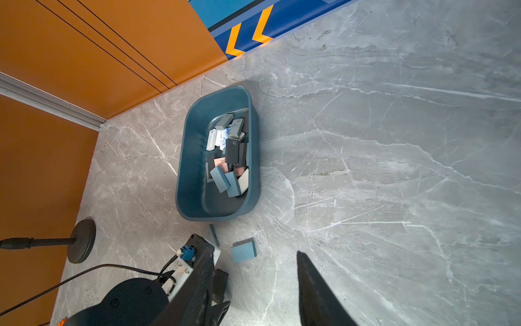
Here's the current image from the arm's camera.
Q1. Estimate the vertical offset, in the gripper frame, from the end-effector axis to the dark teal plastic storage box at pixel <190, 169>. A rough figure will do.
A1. 10 cm down

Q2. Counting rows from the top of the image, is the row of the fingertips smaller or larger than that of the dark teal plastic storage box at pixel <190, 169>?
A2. larger

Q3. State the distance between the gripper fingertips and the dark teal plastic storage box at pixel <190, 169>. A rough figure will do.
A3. 33 cm

